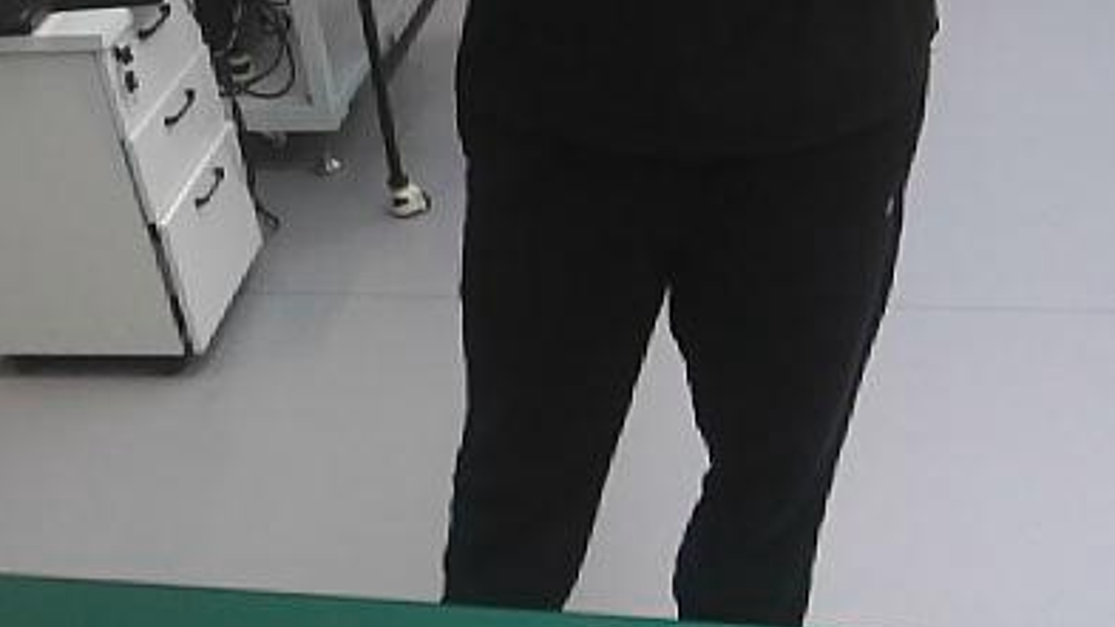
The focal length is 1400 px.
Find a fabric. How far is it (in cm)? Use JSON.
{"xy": [665, 7], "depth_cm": 98.7}
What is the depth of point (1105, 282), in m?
2.33
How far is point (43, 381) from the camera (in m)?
2.38
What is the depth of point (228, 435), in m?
2.21
